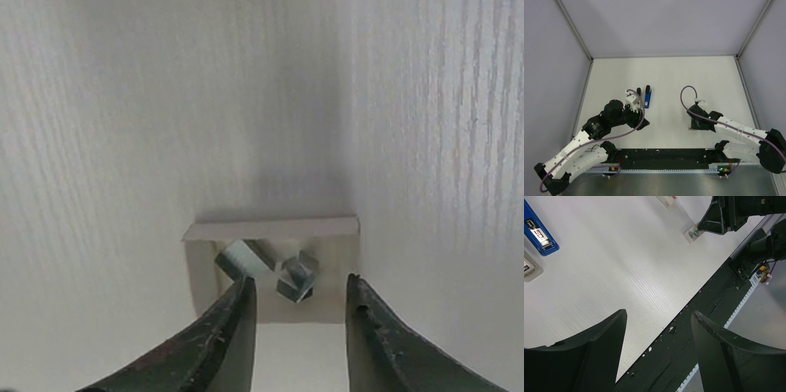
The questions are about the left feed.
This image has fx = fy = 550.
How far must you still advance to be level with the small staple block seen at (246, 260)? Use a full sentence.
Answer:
Only counting the approach direction, the small staple block seen at (246, 260) is forward of the fingertip plane by 1.9 cm.
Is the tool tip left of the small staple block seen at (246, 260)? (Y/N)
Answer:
N
